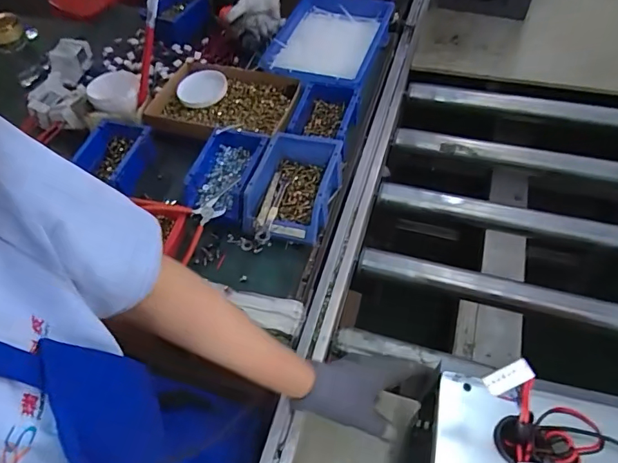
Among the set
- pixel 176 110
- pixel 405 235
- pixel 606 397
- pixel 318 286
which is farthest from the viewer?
pixel 405 235

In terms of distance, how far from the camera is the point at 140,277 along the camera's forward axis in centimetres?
36.2

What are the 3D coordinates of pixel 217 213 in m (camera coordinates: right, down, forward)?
(-0.147, -0.029, 0.710)

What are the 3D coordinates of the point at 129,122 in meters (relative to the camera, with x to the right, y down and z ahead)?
(-0.330, -0.200, 0.806)

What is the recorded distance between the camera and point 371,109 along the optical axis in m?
0.938

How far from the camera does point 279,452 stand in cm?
57.9

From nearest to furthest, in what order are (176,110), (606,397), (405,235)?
(606,397)
(176,110)
(405,235)

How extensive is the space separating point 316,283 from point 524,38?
0.755 m

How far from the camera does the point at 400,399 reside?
60.3cm

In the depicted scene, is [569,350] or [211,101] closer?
[569,350]

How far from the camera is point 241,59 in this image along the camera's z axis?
1003 mm

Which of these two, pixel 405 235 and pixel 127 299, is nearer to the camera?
pixel 127 299

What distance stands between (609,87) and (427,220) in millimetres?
627

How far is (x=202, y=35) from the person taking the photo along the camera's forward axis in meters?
1.058

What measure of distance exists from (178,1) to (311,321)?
2.910ft

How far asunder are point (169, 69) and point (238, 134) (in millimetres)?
332

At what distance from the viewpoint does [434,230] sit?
1.469 meters

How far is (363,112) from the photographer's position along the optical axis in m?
0.926

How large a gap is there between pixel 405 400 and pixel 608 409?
0.245 m

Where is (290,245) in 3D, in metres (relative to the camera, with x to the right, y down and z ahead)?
(-0.029, 0.021, 0.709)

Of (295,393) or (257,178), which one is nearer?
(295,393)

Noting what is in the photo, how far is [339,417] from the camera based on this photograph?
0.488 meters

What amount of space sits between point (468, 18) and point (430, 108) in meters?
0.270
